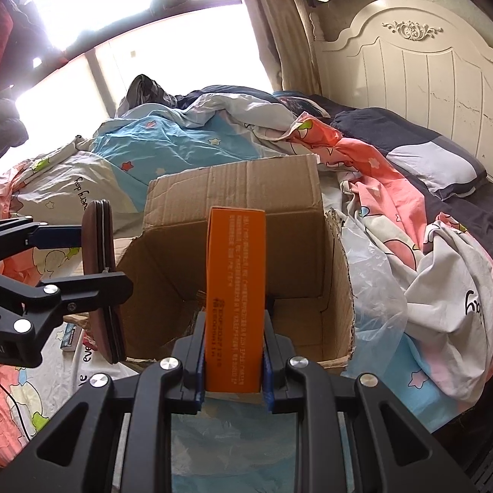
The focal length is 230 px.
**Question:** Could a parallel gripper set to 0.04 metres close around the orange box located at (236, 231)? Return a boolean.
**Answer:** true

